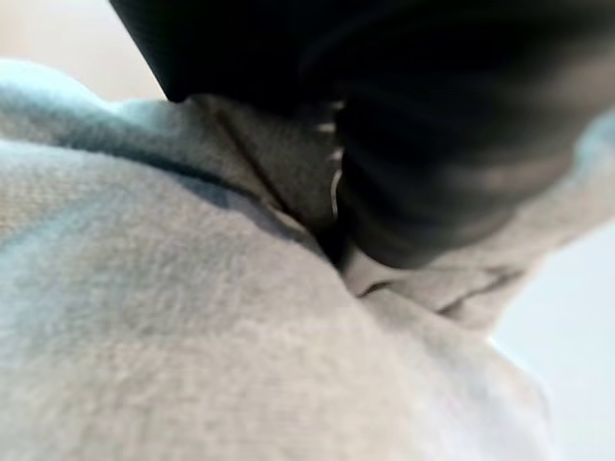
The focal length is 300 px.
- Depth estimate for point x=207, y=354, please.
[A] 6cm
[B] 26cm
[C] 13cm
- [A]
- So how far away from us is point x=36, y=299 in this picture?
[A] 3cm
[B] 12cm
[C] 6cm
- [C]
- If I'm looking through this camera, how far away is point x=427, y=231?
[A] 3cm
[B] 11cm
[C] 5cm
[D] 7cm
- [D]
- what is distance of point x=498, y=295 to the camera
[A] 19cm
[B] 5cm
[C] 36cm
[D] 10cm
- [D]
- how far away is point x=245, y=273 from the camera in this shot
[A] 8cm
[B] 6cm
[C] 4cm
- [A]
